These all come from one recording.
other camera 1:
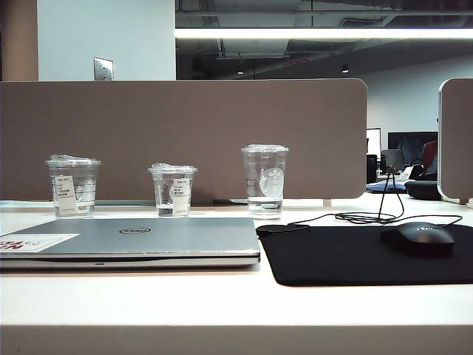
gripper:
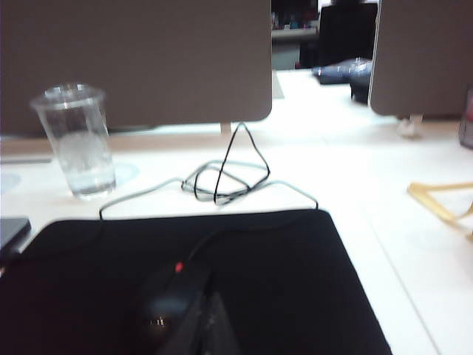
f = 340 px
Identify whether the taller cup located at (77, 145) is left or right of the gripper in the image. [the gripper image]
Left, I think.
